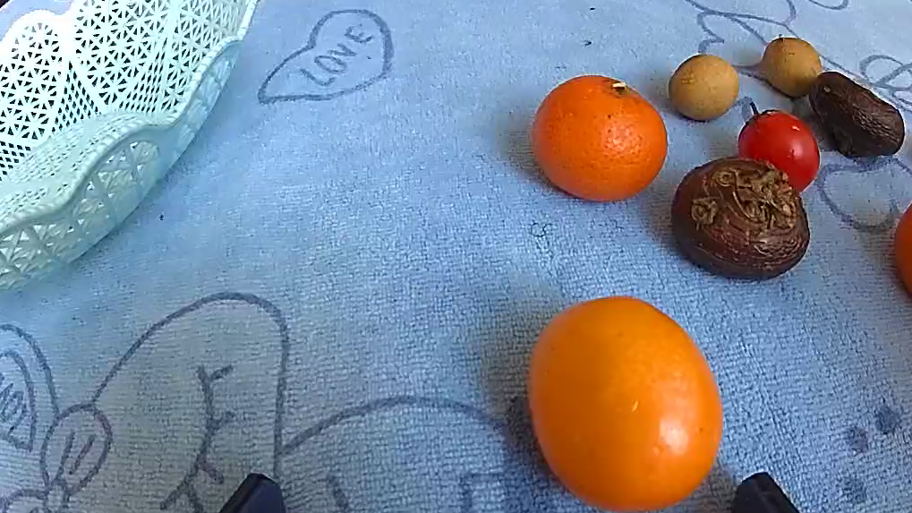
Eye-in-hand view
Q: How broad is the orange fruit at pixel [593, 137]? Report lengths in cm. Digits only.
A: 3.8
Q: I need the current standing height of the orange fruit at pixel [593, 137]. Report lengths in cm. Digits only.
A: 3.2
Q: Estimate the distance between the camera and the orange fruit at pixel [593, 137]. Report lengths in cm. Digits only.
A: 14.1
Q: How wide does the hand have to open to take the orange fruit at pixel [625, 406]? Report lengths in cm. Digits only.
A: 3.5
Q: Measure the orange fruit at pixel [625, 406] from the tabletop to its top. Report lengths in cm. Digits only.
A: 2.9
